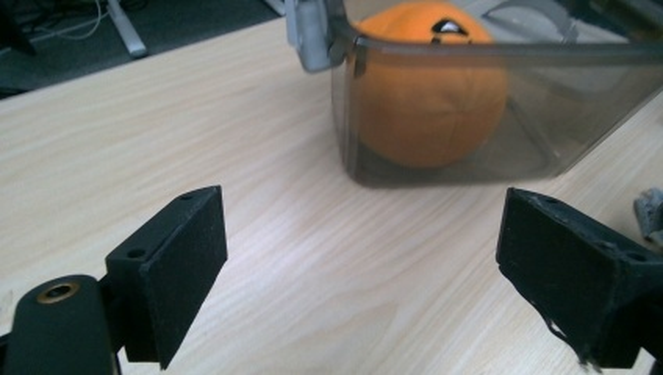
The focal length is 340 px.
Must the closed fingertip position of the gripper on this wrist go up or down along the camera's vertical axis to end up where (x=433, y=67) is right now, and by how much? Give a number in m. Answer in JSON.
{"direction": "up", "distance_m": 0.068}

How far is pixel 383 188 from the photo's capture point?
0.27 meters

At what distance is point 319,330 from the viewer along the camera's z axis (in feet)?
0.67

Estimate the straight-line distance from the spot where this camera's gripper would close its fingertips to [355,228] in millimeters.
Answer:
138

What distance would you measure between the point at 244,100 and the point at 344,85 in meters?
0.16

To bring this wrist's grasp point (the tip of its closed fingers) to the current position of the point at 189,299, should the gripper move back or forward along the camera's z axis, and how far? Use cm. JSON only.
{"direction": "back", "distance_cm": 3.6}

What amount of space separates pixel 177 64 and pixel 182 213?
34.5cm

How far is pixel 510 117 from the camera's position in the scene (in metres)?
0.21

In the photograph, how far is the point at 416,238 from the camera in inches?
9.71

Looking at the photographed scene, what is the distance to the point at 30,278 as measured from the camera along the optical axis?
0.692ft

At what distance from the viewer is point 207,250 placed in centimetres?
8.7

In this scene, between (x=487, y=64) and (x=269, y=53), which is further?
(x=269, y=53)

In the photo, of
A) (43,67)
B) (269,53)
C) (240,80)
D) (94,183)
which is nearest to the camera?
(94,183)

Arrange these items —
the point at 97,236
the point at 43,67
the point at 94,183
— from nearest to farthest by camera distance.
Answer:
the point at 97,236, the point at 94,183, the point at 43,67

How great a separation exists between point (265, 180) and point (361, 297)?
118mm

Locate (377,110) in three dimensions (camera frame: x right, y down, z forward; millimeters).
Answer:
(27, -46, 199)

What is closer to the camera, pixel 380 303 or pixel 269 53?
pixel 380 303

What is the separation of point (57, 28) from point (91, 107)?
1.75 m

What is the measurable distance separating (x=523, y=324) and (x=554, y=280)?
0.541 ft

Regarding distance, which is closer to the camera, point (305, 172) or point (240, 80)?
point (305, 172)

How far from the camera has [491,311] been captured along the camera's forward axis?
0.22m

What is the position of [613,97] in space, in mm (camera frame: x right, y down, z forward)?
(175, -56, 208)

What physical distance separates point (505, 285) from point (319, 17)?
208 millimetres

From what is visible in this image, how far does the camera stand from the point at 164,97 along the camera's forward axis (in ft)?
1.08

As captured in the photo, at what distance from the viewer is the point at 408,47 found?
165 mm

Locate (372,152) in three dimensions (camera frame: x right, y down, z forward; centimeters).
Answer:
(2.9, -2.5, 23.8)

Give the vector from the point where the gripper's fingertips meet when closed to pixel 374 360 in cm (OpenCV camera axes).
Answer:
(1.5, 9.2, 8.1)
